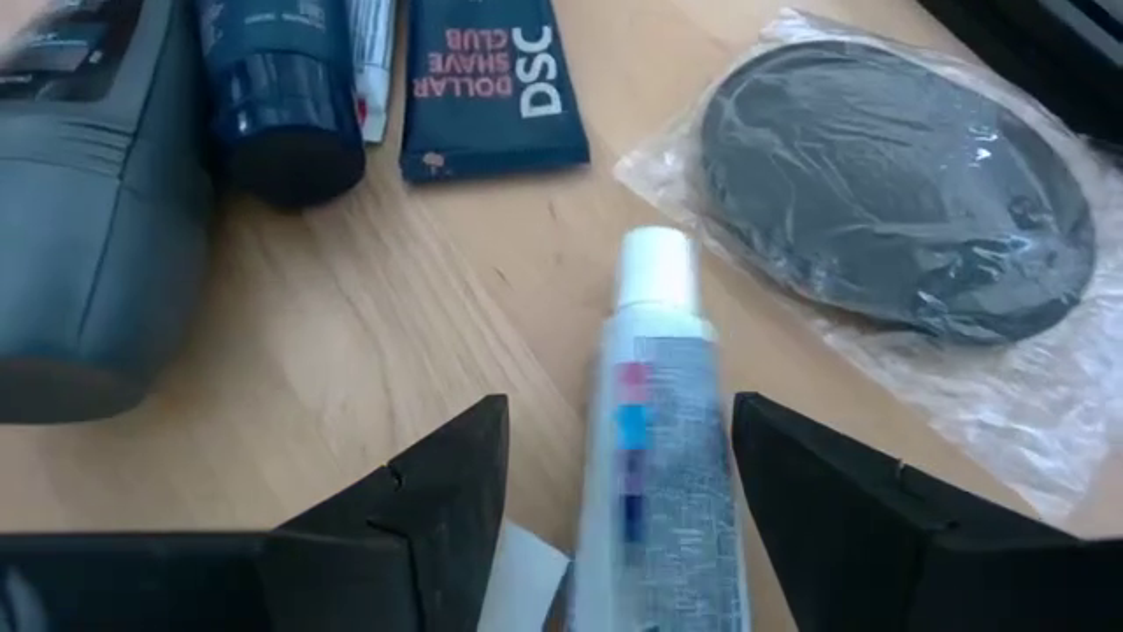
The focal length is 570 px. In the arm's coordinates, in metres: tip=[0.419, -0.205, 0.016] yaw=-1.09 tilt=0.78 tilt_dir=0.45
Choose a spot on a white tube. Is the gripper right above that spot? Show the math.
White tube: at (664, 446)
Spot straight below the gripper: (618, 416)
Offset right in the picture: about 0.006 m
Offset up in the picture: about -0.009 m
Picture right, in the arm's axes = (cos(yaw), sin(yaw)) = (cos(-1.09), sin(-1.09)) = (0.462, -0.887)
Picture up, in the arm's axes = (-sin(yaw), cos(yaw)) = (0.887, 0.462)
Move = offset right * picture right + offset up * picture up = 0.006 * (0.462, -0.887) + (-0.009) * (0.887, 0.462) = (-0.005, -0.009) m
Goal = tip + move = (0.419, -0.205) + (-0.005, -0.009) = (0.414, -0.214) m
Distance to move = sqrt((-0.005)^2 + (-0.009)^2) = 0.010 m
Lined up (within 0.02 m)? 0.010 < 0.02, so yes
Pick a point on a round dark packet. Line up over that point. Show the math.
Round dark packet: at (892, 201)
Spot straight below the gripper: (618, 416)
Offset right in the picture: about 0.067 m
Offset up in the picture: about 0.052 m
Picture right, in the arm's axes = (cos(yaw), sin(yaw)) = (cos(-1.09), sin(-1.09)) = (0.462, -0.887)
Picture up, in the arm's axes = (-sin(yaw), cos(yaw)) = (0.887, 0.462)
Move = offset right * picture right + offset up * picture up = 0.067 * (0.462, -0.887) + 0.052 * (0.887, 0.462) = (0.077, -0.035) m
Goal = tip + move = (0.419, -0.205) + (0.077, -0.035) = (0.496, -0.240) m
Distance to move = sqrt(0.077^2 + (-0.035)^2) = 0.085 m
Lined up before moving (within 0.02 m)? 0.085 >= 0.02, so no
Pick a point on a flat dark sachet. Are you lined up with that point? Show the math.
Flat dark sachet: at (483, 79)
Spot straight below the gripper: (618, 416)
Offset right in the picture: about -0.031 m
Offset up in the picture: about 0.083 m
Picture right, in the arm's axes = (cos(yaw), sin(yaw)) = (cos(-1.09), sin(-1.09)) = (0.462, -0.887)
Picture up, in the arm's axes = (-sin(yaw), cos(yaw)) = (0.887, 0.462)
Move = offset right * picture right + offset up * picture up = -0.031 * (0.462, -0.887) + 0.083 * (0.887, 0.462) = (0.059, 0.066) m
Goal = tip + move = (0.419, -0.205) + (0.059, 0.066) = (0.478, -0.139) m
Distance to move = sqrt(0.059^2 + 0.066^2) = 0.089 m
Lined up (within 0.02 m)? 0.089 >= 0.02, so no
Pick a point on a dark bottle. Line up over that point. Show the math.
Dark bottle: at (278, 79)
Spot straight below the gripper: (618, 416)
Offset right in the picture: about -0.069 m
Offset up in the picture: about 0.061 m
Picture right, in the arm's axes = (cos(yaw), sin(yaw)) = (cos(-1.09), sin(-1.09)) = (0.462, -0.887)
Picture up, in the arm's axes = (-sin(yaw), cos(yaw)) = (0.887, 0.462)
Move = offset right * picture right + offset up * picture up = -0.069 * (0.462, -0.887) + 0.061 * (0.887, 0.462) = (0.022, 0.089) m
Goal = tip + move = (0.419, -0.205) + (0.022, 0.089) = (0.441, -0.116) m
Distance to move = sqrt(0.022^2 + 0.089^2) = 0.092 m
Lined up before moving (within 0.02 m)? 0.092 >= 0.02, so no
